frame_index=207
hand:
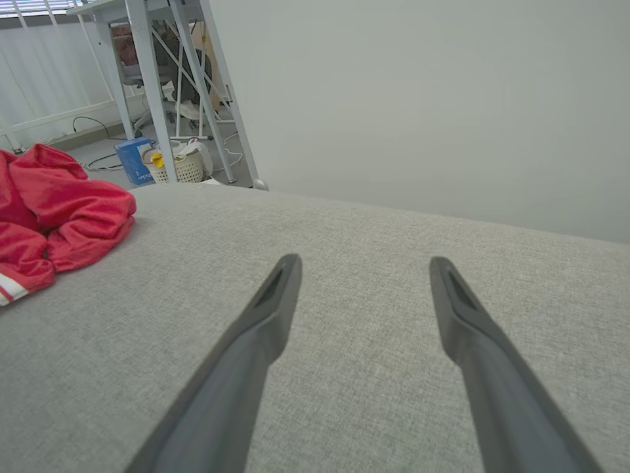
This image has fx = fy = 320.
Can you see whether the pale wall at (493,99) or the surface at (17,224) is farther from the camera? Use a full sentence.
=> Comparing how far the pale wall at (493,99) and the surface at (17,224) are from the camera, the farther is the pale wall at (493,99).
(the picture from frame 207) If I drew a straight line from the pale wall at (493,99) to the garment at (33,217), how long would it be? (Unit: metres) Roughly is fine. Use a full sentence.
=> In the real scene, the pale wall at (493,99) and the garment at (33,217) are separated by 0.51 m, point to point.
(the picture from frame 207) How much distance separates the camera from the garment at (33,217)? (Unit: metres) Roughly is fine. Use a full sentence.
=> The distance from the camera to the garment at (33,217) is 0.32 m.
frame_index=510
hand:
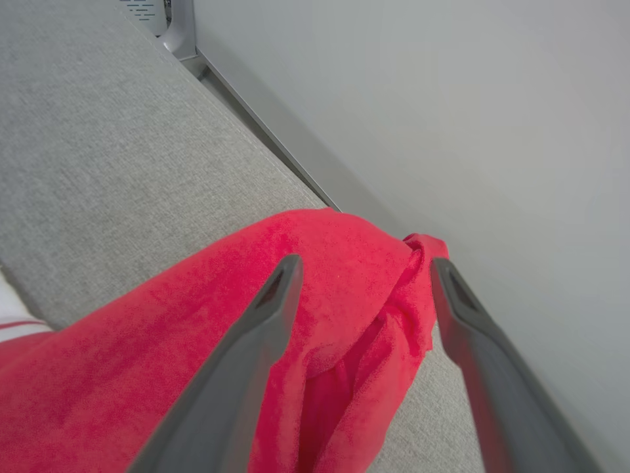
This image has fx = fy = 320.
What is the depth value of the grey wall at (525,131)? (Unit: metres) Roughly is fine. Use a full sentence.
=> Looking through the camera, the grey wall at (525,131) is about 0.22 m away.
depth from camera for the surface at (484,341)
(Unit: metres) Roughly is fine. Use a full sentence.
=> Relative to the camera, the surface at (484,341) sits at a depth of 0.07 m.
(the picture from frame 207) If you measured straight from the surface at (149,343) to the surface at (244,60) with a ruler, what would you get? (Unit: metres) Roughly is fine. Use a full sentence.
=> Going straight from the surface at (149,343) to the surface at (244,60) covers 0.55 m.
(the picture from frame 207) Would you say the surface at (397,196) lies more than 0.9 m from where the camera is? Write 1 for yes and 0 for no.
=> 0
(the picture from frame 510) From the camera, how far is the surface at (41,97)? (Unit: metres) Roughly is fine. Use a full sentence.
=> The z-distance from the camera to the surface at (41,97) is 0.17 m.
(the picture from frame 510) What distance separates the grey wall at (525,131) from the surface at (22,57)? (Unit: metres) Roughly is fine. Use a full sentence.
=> The real-world distance between the grey wall at (525,131) and the surface at (22,57) is approximately 0.32 m.
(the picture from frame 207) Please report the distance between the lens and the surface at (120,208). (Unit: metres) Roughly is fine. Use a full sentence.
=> In camera coordinates, the surface at (120,208) has a depth of 0.33 m.
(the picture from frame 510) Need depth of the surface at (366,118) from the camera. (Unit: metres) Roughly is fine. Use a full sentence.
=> Along the camera's viewing axis, the surface at (366,118) is 0.35 m out.
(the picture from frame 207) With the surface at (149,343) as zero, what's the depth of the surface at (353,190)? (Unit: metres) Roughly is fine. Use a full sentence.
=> From the viewpoint, the surface at (353,190) is farther than the surface at (149,343) by approximately 0.38 m.
